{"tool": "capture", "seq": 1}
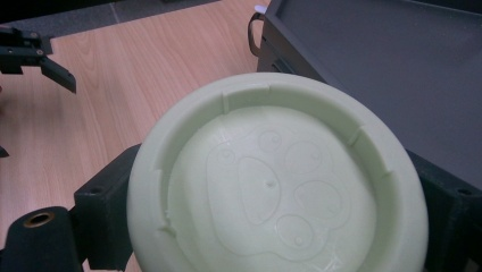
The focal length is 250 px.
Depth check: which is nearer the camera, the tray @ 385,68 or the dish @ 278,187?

the dish

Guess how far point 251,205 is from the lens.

67 mm

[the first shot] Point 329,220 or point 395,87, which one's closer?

point 329,220

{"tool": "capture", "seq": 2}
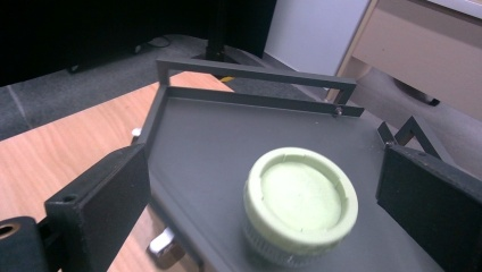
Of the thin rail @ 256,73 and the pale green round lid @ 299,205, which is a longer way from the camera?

the thin rail

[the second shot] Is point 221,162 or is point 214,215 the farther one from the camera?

point 221,162

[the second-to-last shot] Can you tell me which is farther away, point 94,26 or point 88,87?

point 94,26

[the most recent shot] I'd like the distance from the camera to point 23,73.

1250 mm

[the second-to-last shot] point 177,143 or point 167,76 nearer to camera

point 177,143

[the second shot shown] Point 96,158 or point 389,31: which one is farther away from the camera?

point 389,31

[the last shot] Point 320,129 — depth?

327 mm

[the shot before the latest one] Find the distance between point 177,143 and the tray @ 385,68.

210 mm

